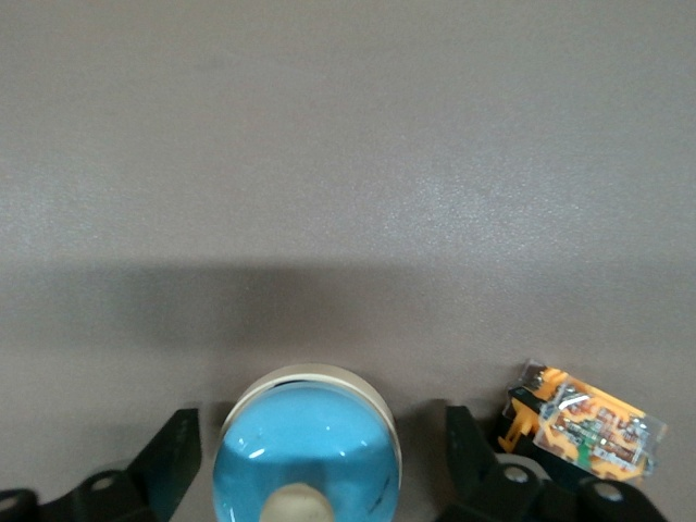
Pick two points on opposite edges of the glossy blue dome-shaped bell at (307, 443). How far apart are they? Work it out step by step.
Physical size ≈ 5.3 cm
Edges: (221, 443), (397, 443)
Apparent size = 397 - 221 = 176 px
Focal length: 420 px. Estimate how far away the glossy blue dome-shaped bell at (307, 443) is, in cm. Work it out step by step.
Distance = focal length · physical size / apparent size = 420 · 5.3 / 176 = 12.6 cm
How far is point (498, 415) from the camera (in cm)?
14.8
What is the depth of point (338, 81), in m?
0.148
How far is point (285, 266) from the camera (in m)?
0.149
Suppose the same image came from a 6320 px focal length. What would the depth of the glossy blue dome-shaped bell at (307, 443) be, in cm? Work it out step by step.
Distance = focal length · physical size / apparent size = 6320 · 5.3 / 176 = 190.3 cm
